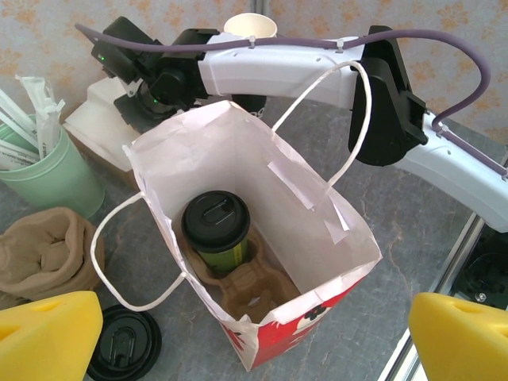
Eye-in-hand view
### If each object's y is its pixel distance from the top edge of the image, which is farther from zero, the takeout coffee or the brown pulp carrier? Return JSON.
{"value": "the brown pulp carrier"}

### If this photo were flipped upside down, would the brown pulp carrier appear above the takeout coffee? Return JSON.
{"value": "yes"}

